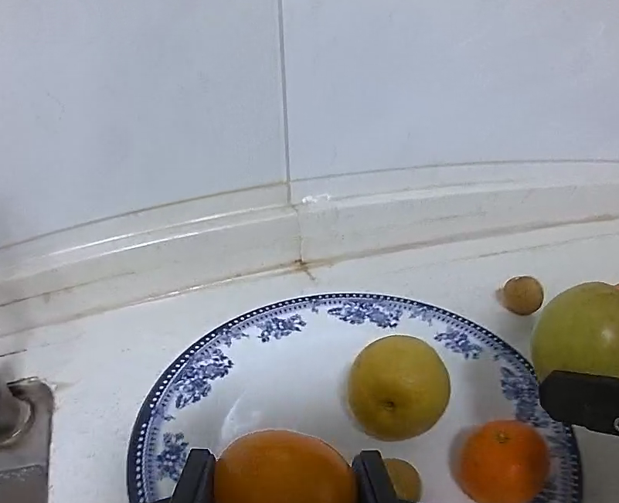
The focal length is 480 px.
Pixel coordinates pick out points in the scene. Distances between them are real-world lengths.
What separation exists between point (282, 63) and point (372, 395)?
0.21 meters

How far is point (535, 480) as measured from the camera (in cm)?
16.6

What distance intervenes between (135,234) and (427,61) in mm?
240

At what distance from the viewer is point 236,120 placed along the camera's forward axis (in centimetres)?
30.1

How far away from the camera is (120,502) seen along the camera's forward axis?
0.18 meters

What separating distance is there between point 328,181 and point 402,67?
0.10m

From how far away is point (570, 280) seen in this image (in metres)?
0.34

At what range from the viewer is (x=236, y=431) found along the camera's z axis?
0.22 metres

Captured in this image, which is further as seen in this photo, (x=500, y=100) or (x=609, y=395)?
(x=500, y=100)

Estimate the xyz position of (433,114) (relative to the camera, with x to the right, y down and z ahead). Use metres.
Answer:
(0.093, -0.106, 0.344)

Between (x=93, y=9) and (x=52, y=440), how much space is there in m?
0.25

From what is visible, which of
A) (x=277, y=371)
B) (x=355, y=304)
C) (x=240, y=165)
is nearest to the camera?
(x=277, y=371)

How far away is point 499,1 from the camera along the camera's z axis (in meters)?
0.31

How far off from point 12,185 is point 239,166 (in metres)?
0.15

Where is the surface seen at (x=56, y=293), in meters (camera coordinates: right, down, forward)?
(-0.176, 0.024, 0.297)

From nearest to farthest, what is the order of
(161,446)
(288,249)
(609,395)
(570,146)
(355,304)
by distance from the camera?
(609,395) < (161,446) < (355,304) < (288,249) < (570,146)

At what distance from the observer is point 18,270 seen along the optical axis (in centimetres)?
28.5

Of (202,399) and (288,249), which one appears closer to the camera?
(202,399)

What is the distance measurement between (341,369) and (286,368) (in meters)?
0.03

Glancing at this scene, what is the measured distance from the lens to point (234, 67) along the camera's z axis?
0.28 metres

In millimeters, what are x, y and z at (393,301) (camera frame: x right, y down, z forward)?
(53, 31, 295)

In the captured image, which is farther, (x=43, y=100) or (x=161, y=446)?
(x=43, y=100)

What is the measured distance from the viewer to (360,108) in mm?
325
